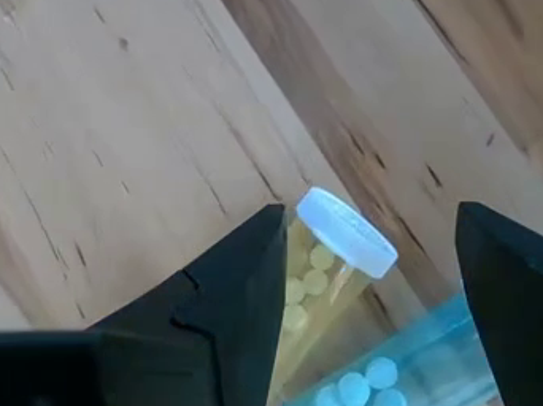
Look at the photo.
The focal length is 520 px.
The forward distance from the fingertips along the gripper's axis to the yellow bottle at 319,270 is 2 cm.
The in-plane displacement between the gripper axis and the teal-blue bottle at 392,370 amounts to 1 cm to the right and 5 cm down.
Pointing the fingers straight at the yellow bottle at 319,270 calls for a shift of 1 cm to the left and 3 cm down.
